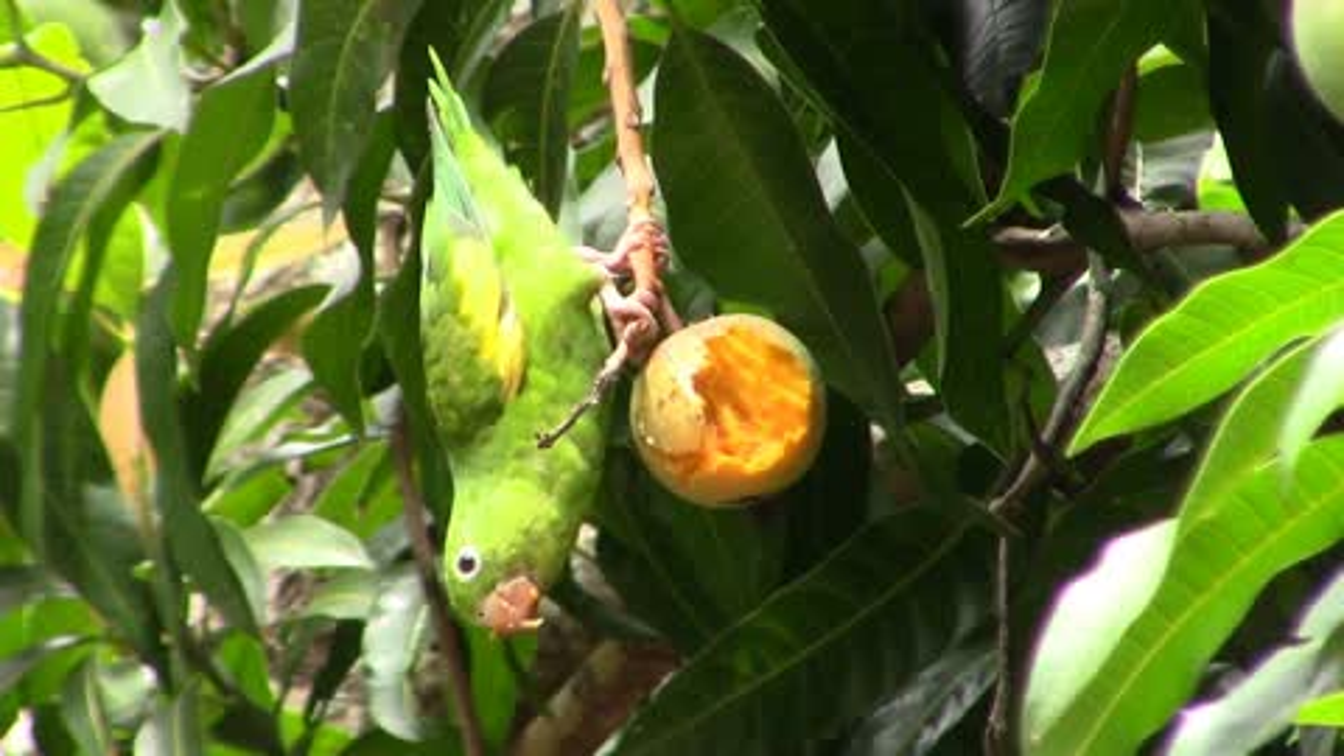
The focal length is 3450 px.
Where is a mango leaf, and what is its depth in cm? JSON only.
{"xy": [46, 289], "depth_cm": 141.5}
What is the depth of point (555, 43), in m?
1.331
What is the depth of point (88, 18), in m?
1.566
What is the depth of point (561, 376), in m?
1.153
